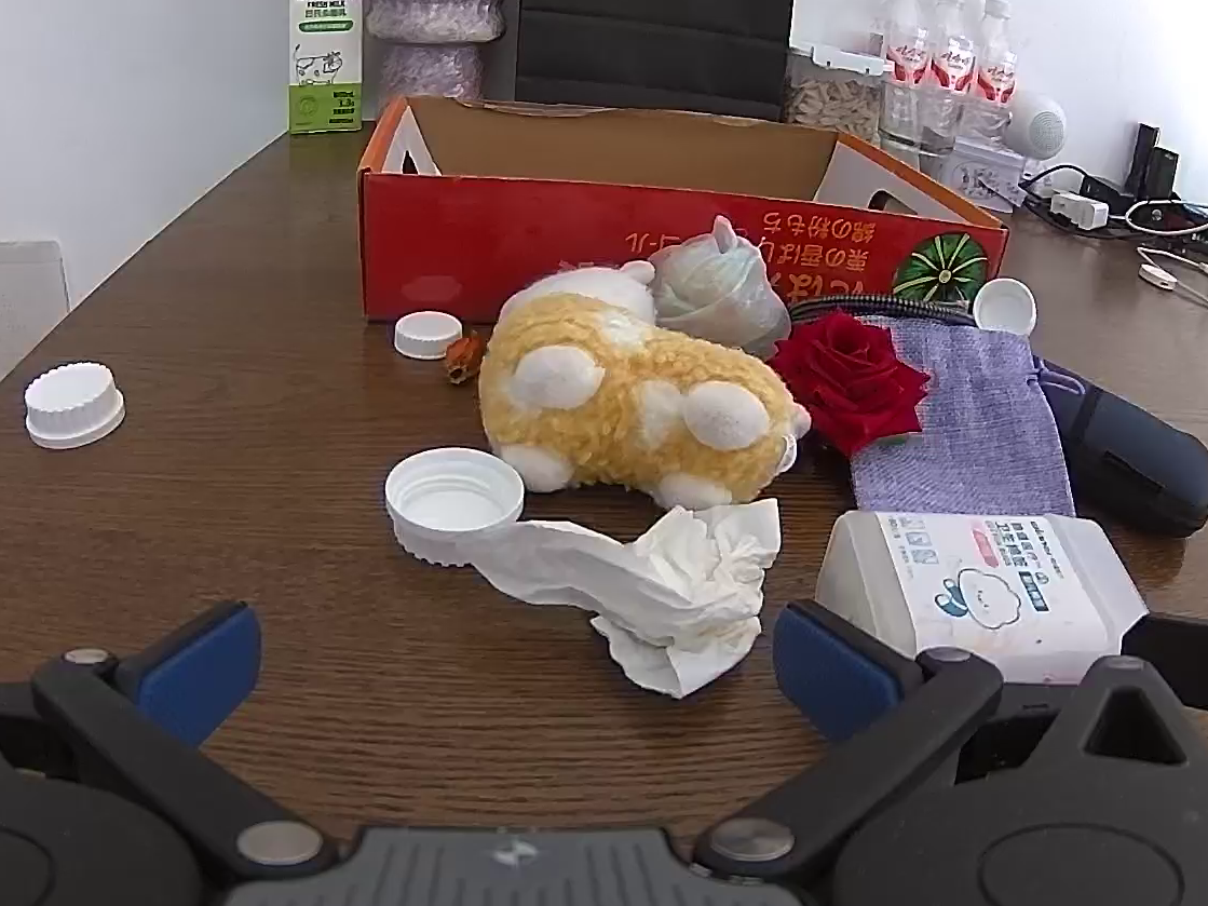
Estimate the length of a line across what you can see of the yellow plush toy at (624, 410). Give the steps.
Physical size ≈ 6.3 cm
Edges: (556, 490), (689, 336)
Size in the image = sqrt((689 - 556)^2 + (490 - 336)^2) = 203 px
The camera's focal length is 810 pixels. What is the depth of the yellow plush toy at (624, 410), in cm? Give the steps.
Distance = focal length * physical size / size in the image = 810 * 6.3 / 203 = 25.1 cm
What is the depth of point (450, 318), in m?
0.353
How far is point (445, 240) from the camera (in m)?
0.345
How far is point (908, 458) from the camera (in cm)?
27.7
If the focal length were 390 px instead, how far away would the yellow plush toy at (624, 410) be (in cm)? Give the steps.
Distance = focal length * physical size / size in the image = 390 * 6.3 / 203 = 12.1 cm
